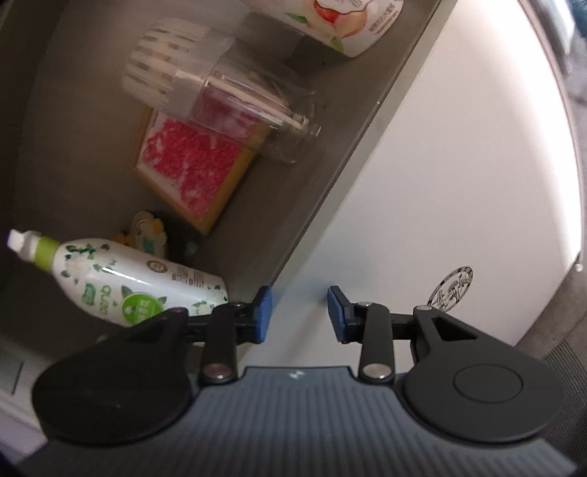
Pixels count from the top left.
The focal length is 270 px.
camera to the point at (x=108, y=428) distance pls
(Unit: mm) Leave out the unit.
36
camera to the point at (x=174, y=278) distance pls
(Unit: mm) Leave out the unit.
219
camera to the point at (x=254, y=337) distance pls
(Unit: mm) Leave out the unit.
94
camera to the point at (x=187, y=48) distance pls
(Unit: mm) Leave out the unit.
155
